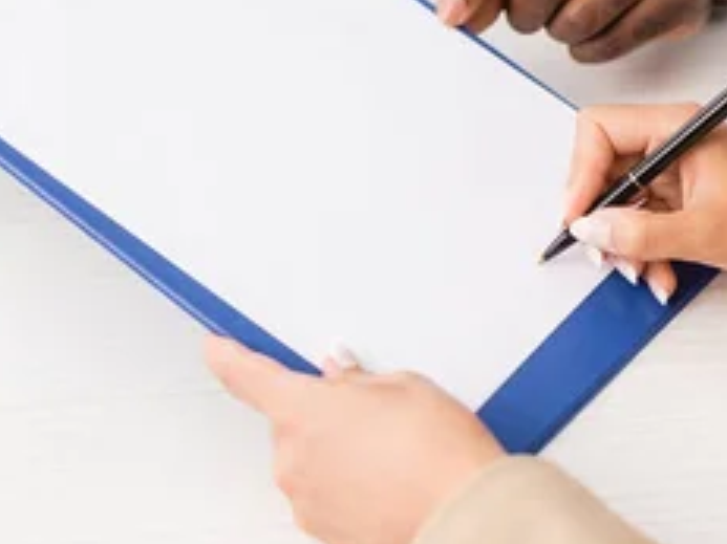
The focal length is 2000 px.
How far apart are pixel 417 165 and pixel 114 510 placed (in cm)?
21

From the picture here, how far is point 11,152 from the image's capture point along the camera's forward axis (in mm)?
878

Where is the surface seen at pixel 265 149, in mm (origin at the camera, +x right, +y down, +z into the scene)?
(-45, -56, 918)

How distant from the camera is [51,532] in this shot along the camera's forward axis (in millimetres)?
833

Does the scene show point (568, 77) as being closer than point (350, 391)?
No

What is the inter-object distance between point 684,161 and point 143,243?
0.25 m

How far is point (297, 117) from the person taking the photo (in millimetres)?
935

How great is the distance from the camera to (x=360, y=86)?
96cm

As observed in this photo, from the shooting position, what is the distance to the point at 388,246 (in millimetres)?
892

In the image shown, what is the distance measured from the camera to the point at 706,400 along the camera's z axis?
85cm

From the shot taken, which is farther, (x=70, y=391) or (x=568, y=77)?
(x=568, y=77)

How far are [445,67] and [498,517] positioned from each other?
1.00 feet

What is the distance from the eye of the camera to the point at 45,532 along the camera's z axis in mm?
834

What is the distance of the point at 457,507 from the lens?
0.75m

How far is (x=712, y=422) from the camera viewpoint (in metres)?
0.84

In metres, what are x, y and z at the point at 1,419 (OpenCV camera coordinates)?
(-0.16, 0.06, 0.89)

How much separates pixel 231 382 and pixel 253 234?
2.8 inches

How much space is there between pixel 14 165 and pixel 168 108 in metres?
0.08

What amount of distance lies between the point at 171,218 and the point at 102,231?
0.11 feet

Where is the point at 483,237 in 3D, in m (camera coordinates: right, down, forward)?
(0.05, -0.02, 0.90)

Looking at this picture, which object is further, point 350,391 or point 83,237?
point 83,237
